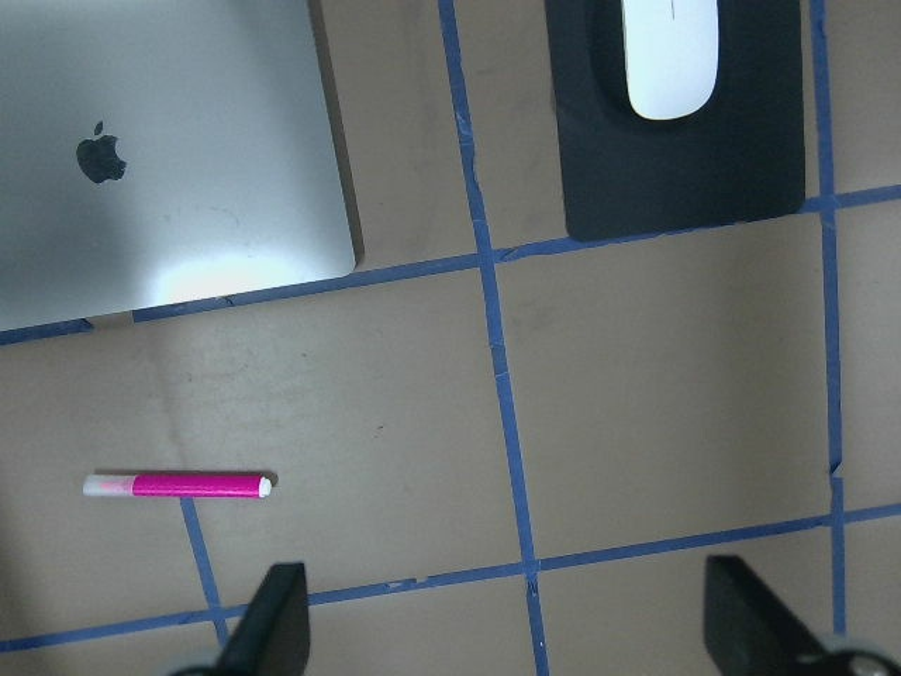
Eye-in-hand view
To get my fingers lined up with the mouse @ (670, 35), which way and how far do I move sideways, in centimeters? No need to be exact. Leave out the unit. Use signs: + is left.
-12
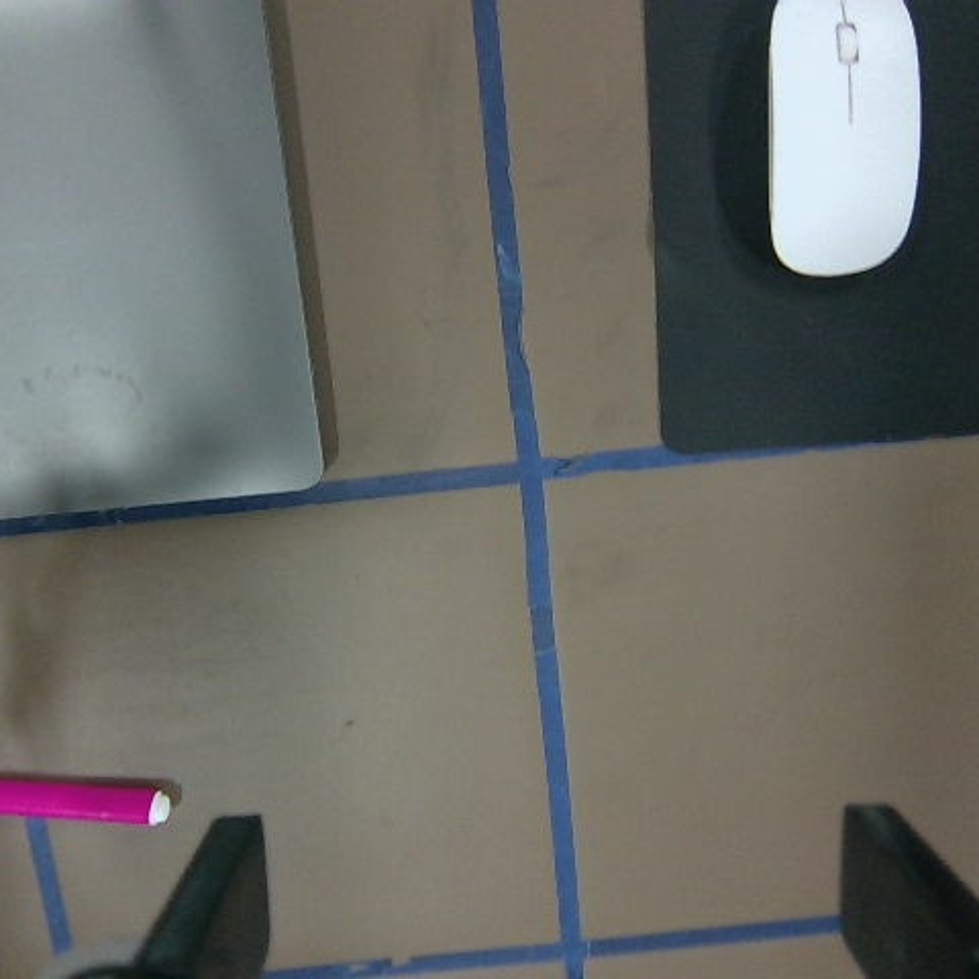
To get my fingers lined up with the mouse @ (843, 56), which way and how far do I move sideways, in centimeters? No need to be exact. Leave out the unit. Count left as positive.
-13
